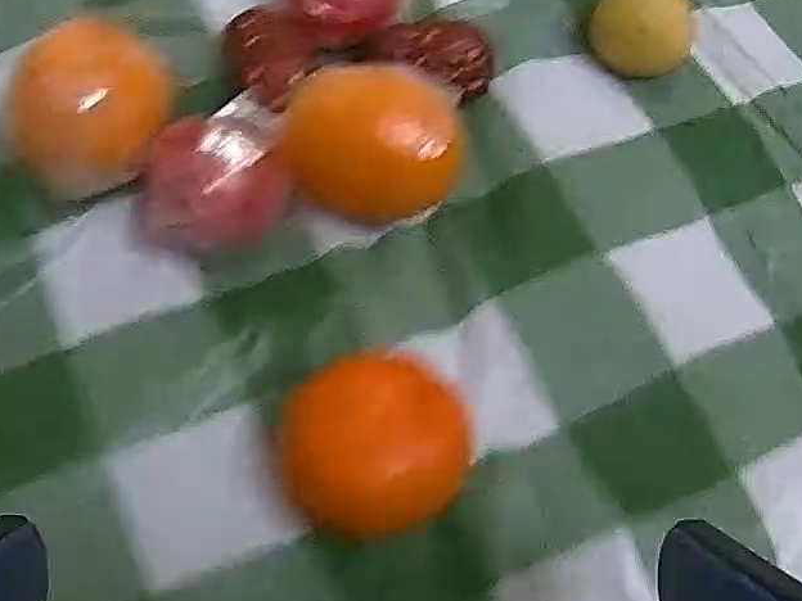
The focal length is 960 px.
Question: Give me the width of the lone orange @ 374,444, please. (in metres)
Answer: 0.039 metres

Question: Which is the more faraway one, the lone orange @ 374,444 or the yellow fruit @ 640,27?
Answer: the yellow fruit

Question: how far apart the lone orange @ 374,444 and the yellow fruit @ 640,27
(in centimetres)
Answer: 13.4 centimetres

